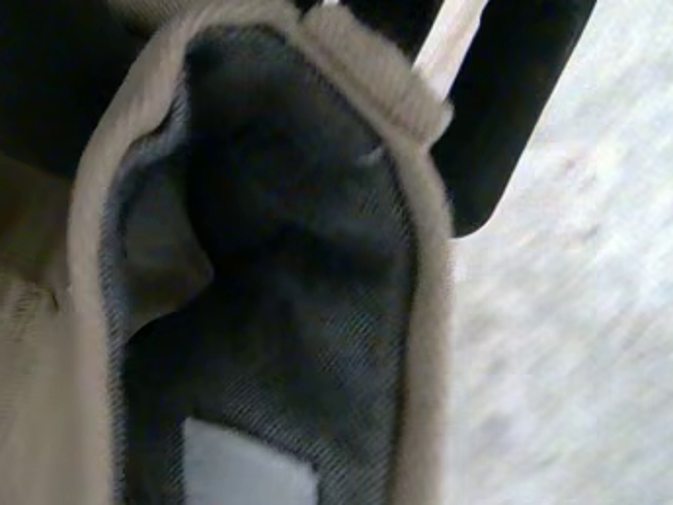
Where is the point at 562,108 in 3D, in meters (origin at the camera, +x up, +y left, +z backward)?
(0.124, -0.191, -0.688)

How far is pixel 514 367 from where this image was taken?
2.150ft

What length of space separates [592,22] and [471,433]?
367mm

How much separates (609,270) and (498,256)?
8.5 cm

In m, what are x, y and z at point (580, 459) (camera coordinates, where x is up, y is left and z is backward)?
(-0.157, -0.182, -0.627)

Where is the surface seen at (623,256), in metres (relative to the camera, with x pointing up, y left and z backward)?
(-0.002, -0.223, -0.649)

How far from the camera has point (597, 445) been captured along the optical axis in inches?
24.63

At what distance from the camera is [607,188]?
663mm

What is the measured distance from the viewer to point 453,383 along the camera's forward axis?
0.67 metres

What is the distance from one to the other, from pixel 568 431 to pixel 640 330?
9.6 centimetres

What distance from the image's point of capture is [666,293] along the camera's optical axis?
24.98 inches

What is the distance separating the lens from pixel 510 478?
63.8cm

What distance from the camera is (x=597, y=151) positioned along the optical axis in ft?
2.21

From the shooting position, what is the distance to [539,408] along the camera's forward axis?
25.34 inches

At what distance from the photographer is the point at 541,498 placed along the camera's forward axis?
0.63 metres

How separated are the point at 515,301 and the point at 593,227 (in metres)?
0.09
